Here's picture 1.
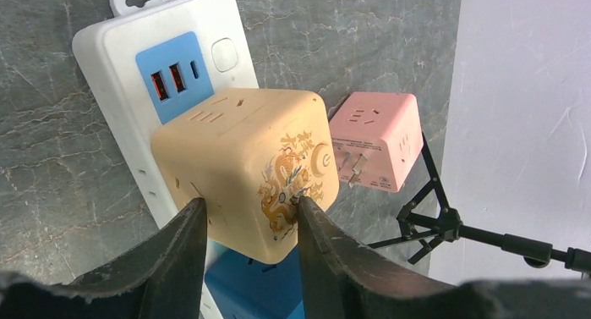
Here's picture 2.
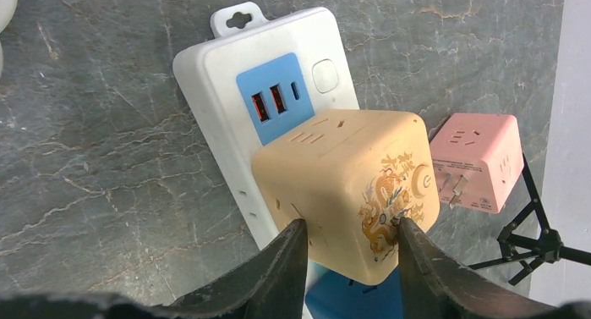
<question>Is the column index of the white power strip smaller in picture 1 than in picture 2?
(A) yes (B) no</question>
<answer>(A)</answer>
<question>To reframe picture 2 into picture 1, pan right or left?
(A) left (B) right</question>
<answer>(B)</answer>
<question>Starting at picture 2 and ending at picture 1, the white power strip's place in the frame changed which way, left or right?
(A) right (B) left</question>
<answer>(B)</answer>
